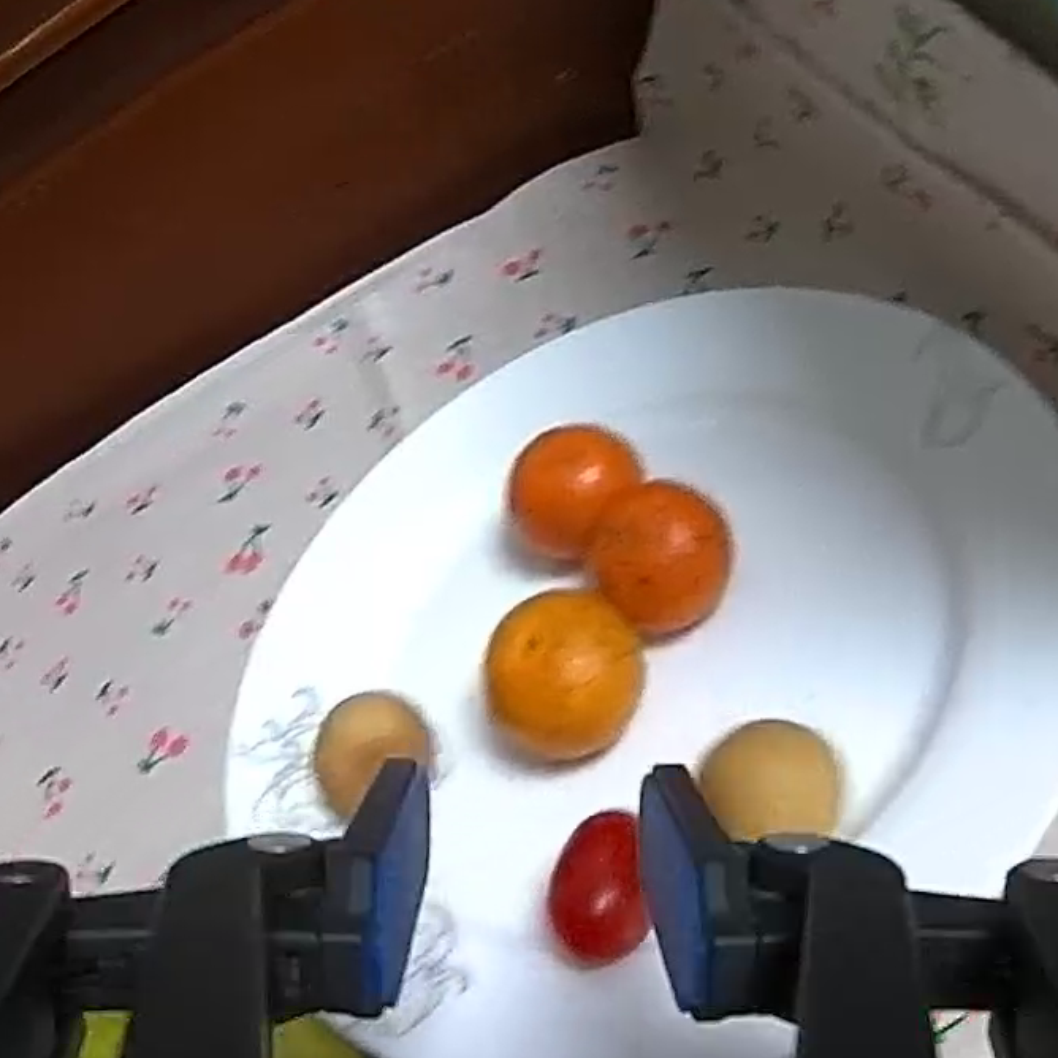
what move in the camera's directions, left/right, up/down and forward/back, gets the plate at (920, 608) to where the yellowish fruit at (772, 773) is? (Unit: millimeters)
left: 38 mm, down: 26 mm, back: 31 mm
Relative to the large orange at (559, 659), how far left/right, up/down and forward/back is the red cherry tomato at (596, 895), using the camera's directions? (Unit: millimeters)
right: 6 mm, down: 40 mm, back: 28 mm
Does the large orange at (559, 659) come in narrower than 70 mm? (Y/N)
Y
